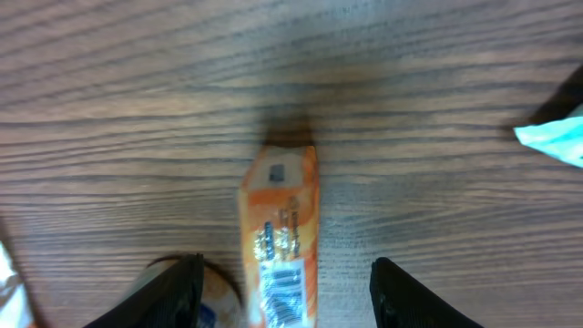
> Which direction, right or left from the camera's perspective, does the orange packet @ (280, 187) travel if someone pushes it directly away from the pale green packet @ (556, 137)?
left
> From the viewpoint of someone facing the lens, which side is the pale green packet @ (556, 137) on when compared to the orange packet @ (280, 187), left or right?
left
